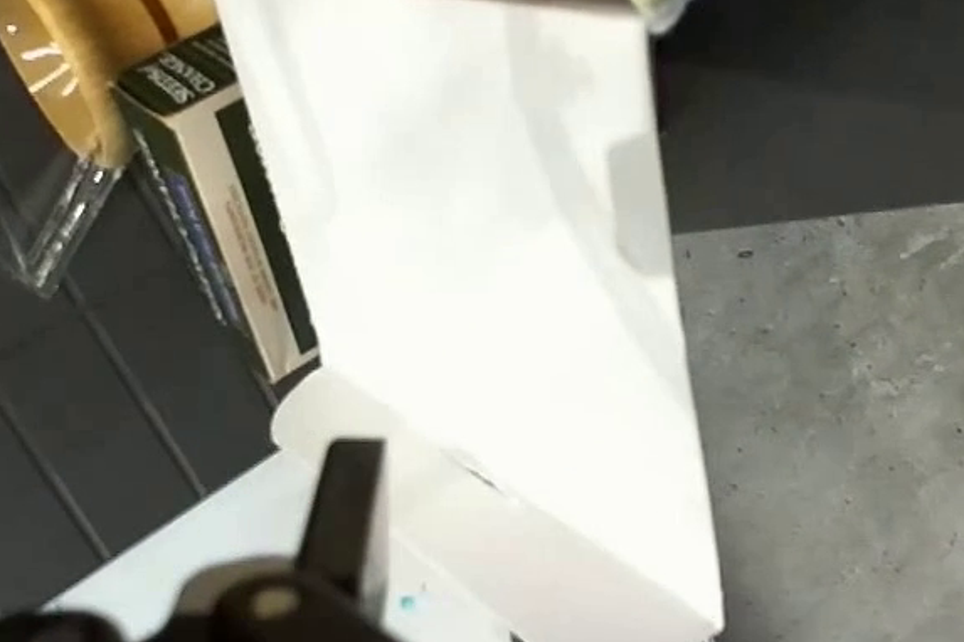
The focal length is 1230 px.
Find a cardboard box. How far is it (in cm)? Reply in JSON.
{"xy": [179, 91], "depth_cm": 33.0}
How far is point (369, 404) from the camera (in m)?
0.322
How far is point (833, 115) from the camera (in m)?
0.383
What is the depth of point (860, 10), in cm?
35.4
